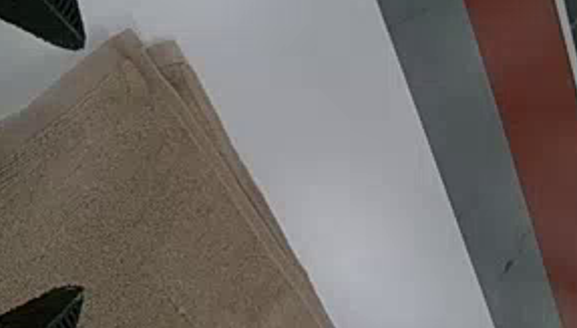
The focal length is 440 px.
does the offset under-layer @ <177, 79> sit further than 530 mm away from the lens
Reply YES or NO.
=> NO
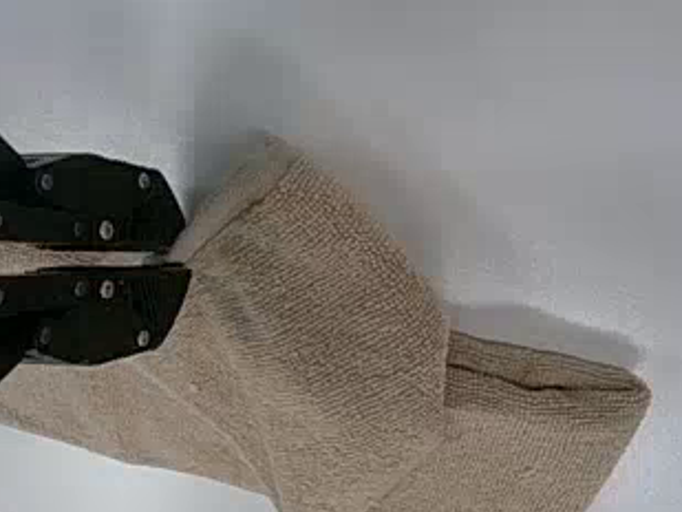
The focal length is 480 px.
does the towel @ <318, 292> sit further than 240 mm away from the lens
Reply YES or NO.
=> NO
